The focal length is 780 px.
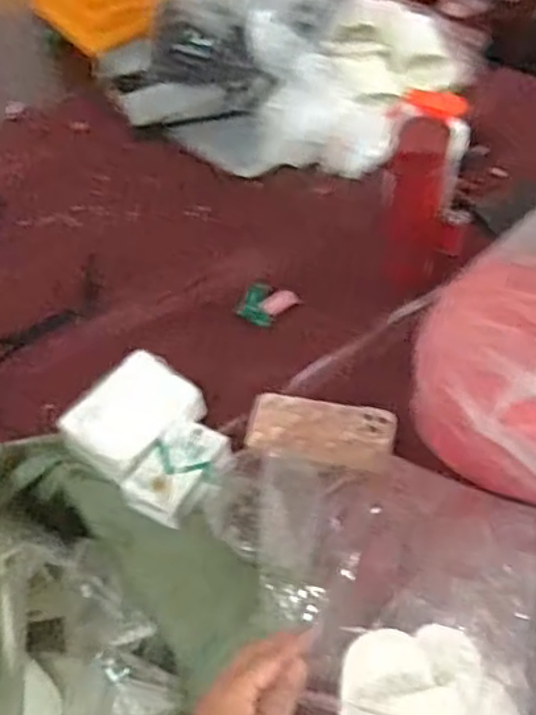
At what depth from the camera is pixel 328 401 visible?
919 millimetres

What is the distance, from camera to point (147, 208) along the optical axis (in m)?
1.152

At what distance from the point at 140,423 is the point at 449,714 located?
477 millimetres

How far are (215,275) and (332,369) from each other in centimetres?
22.4

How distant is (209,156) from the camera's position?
4.032 ft

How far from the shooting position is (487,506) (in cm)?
77.9

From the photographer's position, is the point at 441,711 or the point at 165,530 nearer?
the point at 441,711

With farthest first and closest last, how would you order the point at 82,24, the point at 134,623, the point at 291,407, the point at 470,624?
the point at 82,24 → the point at 291,407 → the point at 134,623 → the point at 470,624

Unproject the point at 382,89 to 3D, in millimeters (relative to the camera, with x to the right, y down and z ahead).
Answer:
(175, -400, 1219)

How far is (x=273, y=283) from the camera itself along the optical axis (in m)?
1.027

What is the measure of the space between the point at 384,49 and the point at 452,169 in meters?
0.391

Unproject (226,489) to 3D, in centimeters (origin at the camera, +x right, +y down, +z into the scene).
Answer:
(-4.2, 13.8, 80.2)

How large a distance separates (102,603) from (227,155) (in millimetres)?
707

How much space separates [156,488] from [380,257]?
409mm

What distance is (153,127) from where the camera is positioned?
124.9 centimetres

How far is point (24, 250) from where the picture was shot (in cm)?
109.0

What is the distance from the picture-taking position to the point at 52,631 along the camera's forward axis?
2.655 ft

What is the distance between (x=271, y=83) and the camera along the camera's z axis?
1234 mm

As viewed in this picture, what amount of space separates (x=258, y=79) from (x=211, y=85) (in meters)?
0.070

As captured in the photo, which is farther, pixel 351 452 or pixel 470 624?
pixel 351 452

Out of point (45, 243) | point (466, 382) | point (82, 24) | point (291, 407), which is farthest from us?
point (82, 24)

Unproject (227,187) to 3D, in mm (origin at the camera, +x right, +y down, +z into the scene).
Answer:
(-56, -243, 1176)
